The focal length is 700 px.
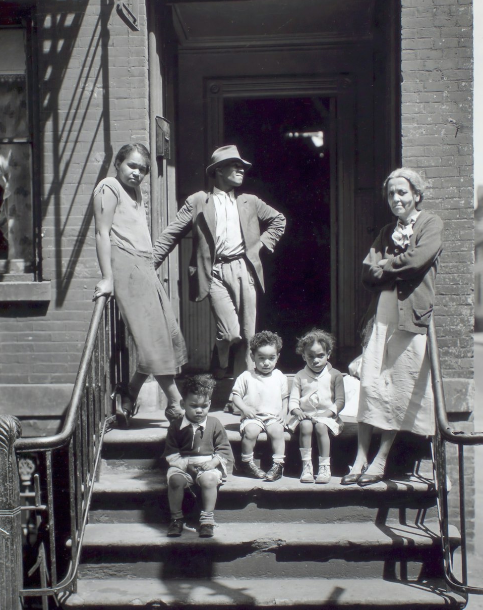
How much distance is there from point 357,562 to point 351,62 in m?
4.92

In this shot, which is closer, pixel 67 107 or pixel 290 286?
pixel 67 107

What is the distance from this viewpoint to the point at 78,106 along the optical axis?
17.8 feet

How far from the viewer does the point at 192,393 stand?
424 cm

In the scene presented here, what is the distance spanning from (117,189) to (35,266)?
4.65ft

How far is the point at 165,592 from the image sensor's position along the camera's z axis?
3918 millimetres

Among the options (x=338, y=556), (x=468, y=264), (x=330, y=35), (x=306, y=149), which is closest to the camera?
(x=338, y=556)

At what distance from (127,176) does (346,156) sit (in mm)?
3091

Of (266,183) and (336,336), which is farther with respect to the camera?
(266,183)

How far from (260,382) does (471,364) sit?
1719 millimetres

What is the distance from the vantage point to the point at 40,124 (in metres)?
5.50

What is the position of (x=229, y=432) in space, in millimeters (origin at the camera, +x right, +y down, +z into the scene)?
(-85, 878, 4840)

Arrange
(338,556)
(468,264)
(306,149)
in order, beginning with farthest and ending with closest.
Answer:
(306,149)
(468,264)
(338,556)

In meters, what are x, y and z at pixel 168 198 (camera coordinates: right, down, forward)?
(-0.63, -0.92, 6.10)

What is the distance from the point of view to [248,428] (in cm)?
440

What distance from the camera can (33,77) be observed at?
5.63 meters

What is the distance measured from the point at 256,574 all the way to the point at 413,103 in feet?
11.4

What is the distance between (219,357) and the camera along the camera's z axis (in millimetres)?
5225

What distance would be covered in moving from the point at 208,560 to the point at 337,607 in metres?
0.78

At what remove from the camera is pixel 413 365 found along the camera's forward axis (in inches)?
171

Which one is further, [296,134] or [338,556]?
[296,134]

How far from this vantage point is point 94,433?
15.3 feet

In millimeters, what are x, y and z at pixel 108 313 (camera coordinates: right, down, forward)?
(-945, 59, 4997)
